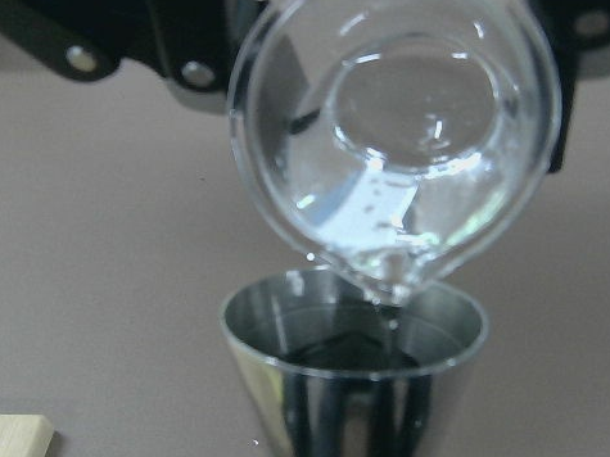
Q: Report the depth value at point (x=144, y=17).
A: 11.2 cm
Q: How far is the shiny steel cup at pixel (x=355, y=405) from where the picture was taken?
A: 9.2 cm
Q: What's nearer the camera in this picture, point (x=588, y=132) or point (x=480, y=204)?
A: point (x=480, y=204)
Q: Figure out the depth difference between point (x=506, y=103) and the closer point (x=206, y=58)
A: 2.3 cm
Q: Which has the larger distance to the camera, point (x=22, y=198) or point (x=470, y=113)?
A: point (x=22, y=198)
Q: Calculate the distance from point (x=206, y=58) to point (x=506, y=103).
A: 6.7 cm
Q: How distant is the shiny steel cup at pixel (x=355, y=405) from point (x=480, y=204)?
A: 6.7 cm
